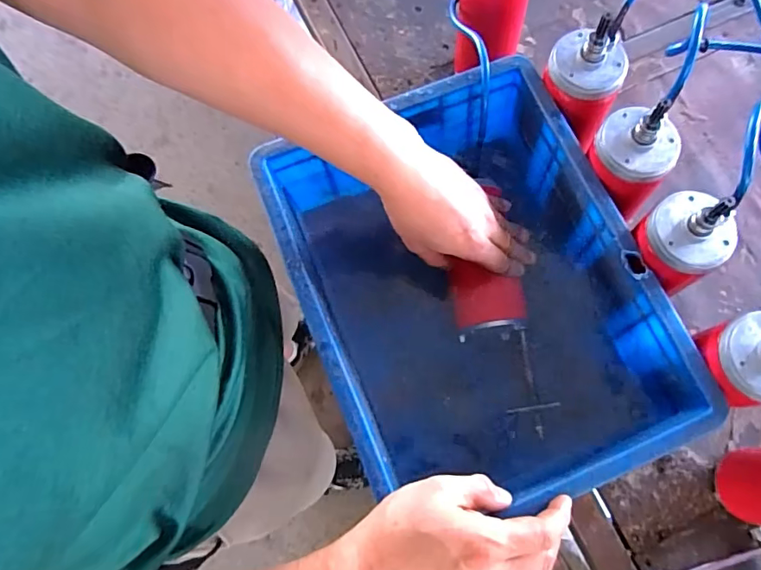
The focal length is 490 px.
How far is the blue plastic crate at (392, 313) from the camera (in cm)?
49.2
